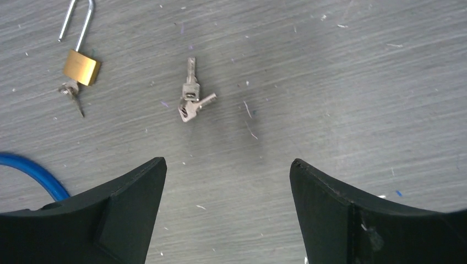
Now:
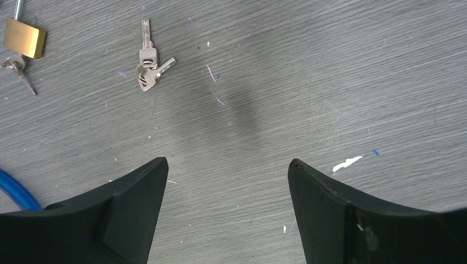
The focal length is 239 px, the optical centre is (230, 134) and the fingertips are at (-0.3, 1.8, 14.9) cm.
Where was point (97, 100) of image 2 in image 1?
[138, 126]
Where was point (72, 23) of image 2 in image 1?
[125, 56]
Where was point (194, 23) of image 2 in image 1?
[236, 64]
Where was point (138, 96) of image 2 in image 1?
[177, 125]
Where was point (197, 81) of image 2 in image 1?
[234, 116]
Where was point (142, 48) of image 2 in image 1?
[186, 83]
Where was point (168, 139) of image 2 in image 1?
[201, 166]
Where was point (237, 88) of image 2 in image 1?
[270, 125]
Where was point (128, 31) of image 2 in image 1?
[174, 66]
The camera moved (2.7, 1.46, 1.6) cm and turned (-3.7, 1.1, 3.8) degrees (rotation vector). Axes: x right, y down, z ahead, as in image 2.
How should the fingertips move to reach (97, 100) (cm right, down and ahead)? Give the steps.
Match in image 1: (138, 126)
Lens distortion: small
Corrected for the turn = (138, 126) rotated by (3.7, -1.1, -3.8) degrees = (132, 117)
Shift in x = 132 − 97 = 35 px
Pixels from centre = 132 − 230 = -98 px
Depth = (focal length × move right − pixels from centre × move ahead) ÷ shift = (239 × 2.7 − (-98) × 1.6) ÷ 35 = (645.3 − (-156.8)) ÷ 35 = 802.1 ÷ 35 = 22.9 cm
Right of the camera ≈ -12.9 cm
Down from the camera ≈ -3.3 cm
Offset = (right, down, depth) − fingertips = (-12.9, -3.3, 22.9) − (-0.3, 1.8, 14.9) = (-12.6, -5.1, 8.0) cm
Between the fingers? no
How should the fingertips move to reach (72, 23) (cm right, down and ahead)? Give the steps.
Match in image 1: (125, 56)
Lens distortion: small
Corrected for the turn = (125, 56) rotated by (3.7, -1.1, -3.8) degrees = (111, 45)
Shift in x = 111 − 72 = 39 px
Pixels from centre = 111 − 230 = -119 px
Depth = (focal length × move right − pixels from centre × move ahead) ÷ shift = (239 × 2.7 − (-119) × 1.6) ÷ 39 = (645.3 − (-190.4)) ÷ 39 = 835.7 ÷ 39 = 21.4 cm
Right of the camera ≈ -14.3 cm
Down from the camera ≈ -10.2 cm
Offset = (right, down, depth) − fingertips = (-14.3, -10.2, 21.4) − (-0.3, 1.8, 14.9) = (-14.0, -12.0, 6.5) cm
Between the fingers? no
